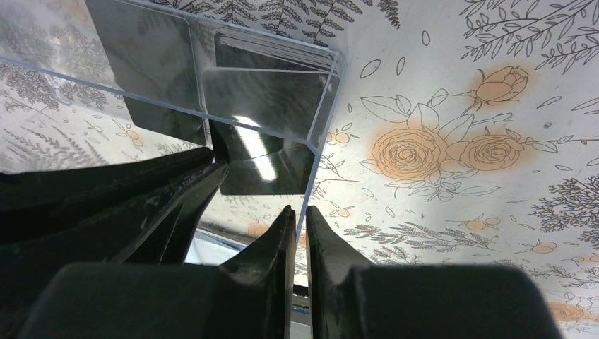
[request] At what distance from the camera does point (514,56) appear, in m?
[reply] 0.119 m
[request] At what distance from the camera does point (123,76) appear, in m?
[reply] 0.183 m
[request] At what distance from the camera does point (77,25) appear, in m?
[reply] 0.164 m
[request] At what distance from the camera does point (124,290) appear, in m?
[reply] 0.032 m
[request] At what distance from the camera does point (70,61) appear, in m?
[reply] 0.186 m
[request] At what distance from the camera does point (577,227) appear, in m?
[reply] 0.179 m
